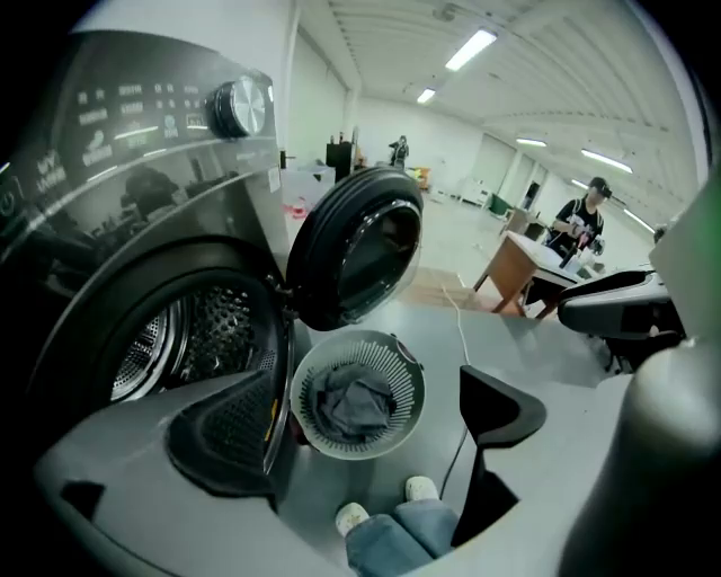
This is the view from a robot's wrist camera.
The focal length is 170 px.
(1) The spot at pixel column 398, row 204 is how far from the spot at pixel column 279, row 370 (meters)? Number only.
Solution: 0.473
(2) Of the two, the spot at pixel column 477, row 354 and the spot at pixel column 411, row 143, which is closest to the camera?
Solution: spot at pixel column 477, row 354
(3) What's the depth of the spot at pixel column 300, row 197 in this frame (meters)? Number only.
Solution: 1.271
(4) Are the camera and the spot at pixel column 279, row 370 separated by more than 0.7 meters? Yes or no?
Solution: no
(5) How much more distant than the spot at pixel column 480, row 334 is the spot at pixel column 337, row 136 (meters)? Number only.
Solution: 1.356
(6) What's the straight distance from the spot at pixel column 337, row 136 over to the spot at pixel column 300, row 197 (meters)? Number only.
Solution: 1.994
(7) In this photo, does the spot at pixel column 398, row 204 lie less than 0.8 meters from the point the shot was taken from? Yes or no?
Solution: yes
